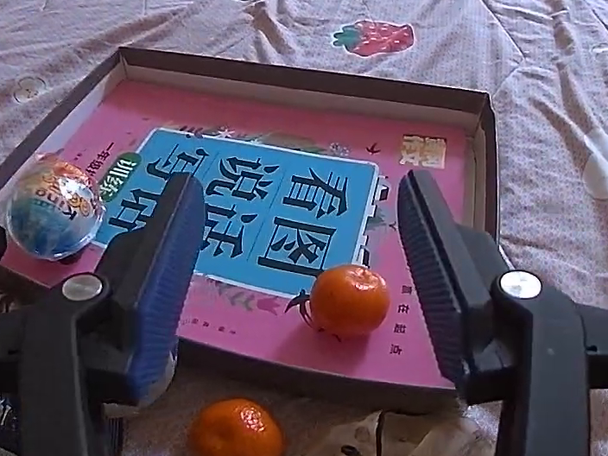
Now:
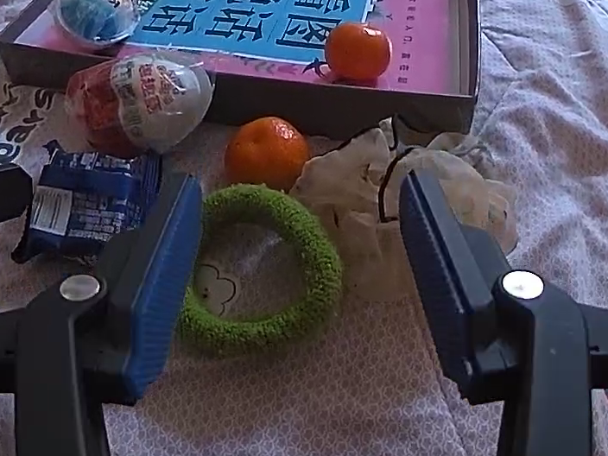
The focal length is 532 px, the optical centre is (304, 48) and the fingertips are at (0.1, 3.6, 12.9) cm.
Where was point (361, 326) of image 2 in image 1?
out of view
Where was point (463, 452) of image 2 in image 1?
out of view
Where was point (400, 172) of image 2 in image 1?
out of view
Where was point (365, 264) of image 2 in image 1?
out of view
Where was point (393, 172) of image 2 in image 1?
out of view
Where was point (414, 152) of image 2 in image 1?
out of view
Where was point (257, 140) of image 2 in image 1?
[223, 434]
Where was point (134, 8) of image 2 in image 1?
[99, 197]
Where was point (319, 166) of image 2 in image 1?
out of view
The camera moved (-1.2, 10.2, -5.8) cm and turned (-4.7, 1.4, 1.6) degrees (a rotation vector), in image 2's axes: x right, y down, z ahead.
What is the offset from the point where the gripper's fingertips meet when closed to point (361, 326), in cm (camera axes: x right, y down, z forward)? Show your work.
Match in image 1: out of view, so can't triangulate
Depth by eye ~ 19.6 cm
Right of the camera ~ 2.3 cm
Down from the camera ~ 11.4 cm
Offset = (right, down, depth) - fingertips = (2.3, 11.4, 19.6) - (0.1, 3.6, 12.9) = (2.2, 7.8, 6.7) cm
Between the fingers? no
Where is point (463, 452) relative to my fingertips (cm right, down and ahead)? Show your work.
Match in image 1: out of view, so can't triangulate
Depth by eye ~ 14.8 cm
Right of the camera ~ 5.9 cm
Down from the camera ~ 15.0 cm
Offset = (right, down, depth) - fingertips = (5.9, 15.0, 14.8) - (0.1, 3.6, 12.9) = (5.8, 11.4, 1.9) cm
Between the fingers? no
